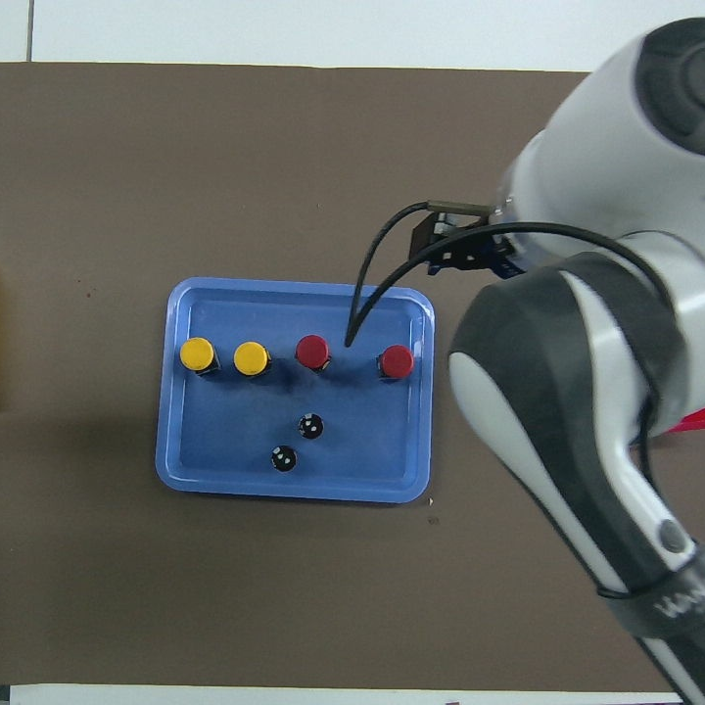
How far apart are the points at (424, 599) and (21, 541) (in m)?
0.499
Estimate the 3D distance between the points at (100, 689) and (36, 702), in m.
0.078
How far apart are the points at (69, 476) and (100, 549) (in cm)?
9.9
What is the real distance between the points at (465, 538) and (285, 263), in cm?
41.6
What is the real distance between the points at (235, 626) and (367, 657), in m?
0.165
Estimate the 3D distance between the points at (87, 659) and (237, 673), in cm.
18.3
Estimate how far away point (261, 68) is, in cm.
89.8
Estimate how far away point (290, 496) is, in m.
0.816
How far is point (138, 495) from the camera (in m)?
0.838
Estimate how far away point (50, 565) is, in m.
0.829
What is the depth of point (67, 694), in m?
0.812
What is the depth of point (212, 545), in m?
0.836
